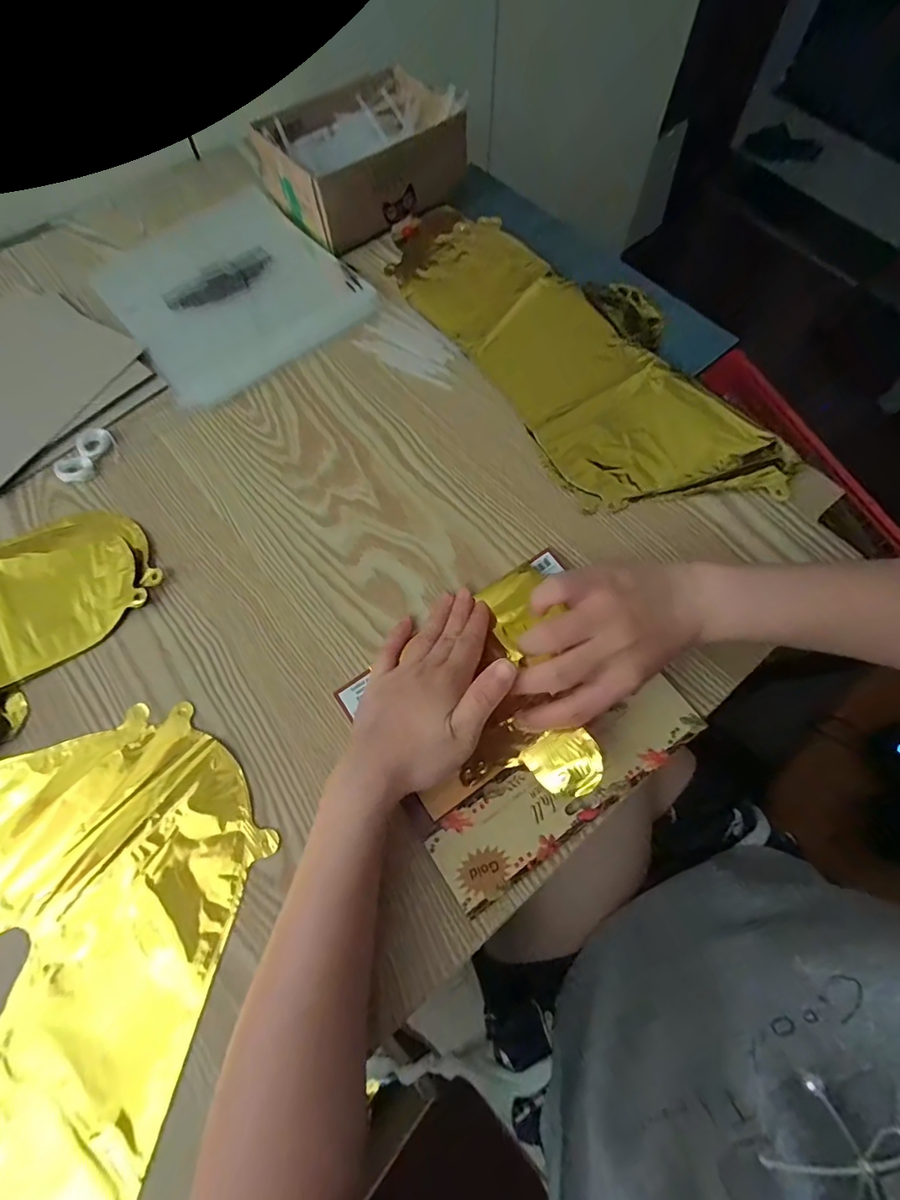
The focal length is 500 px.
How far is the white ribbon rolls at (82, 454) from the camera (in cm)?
41.7
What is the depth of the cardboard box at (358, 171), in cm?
51.4
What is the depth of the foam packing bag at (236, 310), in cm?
49.5
